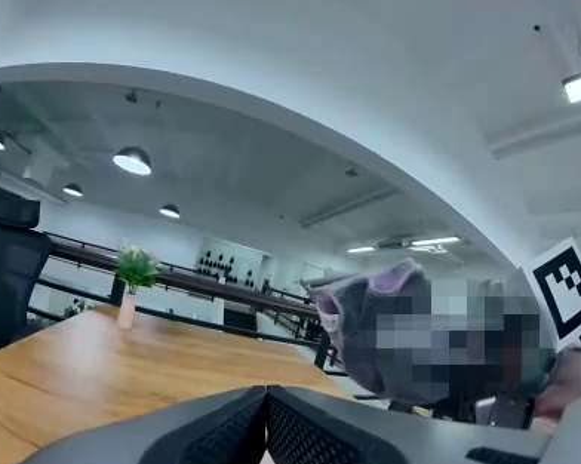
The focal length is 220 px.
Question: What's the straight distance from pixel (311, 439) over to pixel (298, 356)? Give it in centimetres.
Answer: roughly 104.5 cm

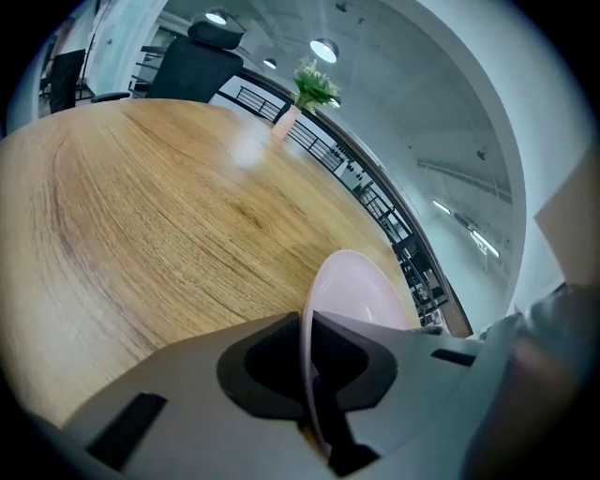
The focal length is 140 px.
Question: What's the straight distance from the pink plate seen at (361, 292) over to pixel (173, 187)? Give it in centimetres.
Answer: roughly 24.1 cm

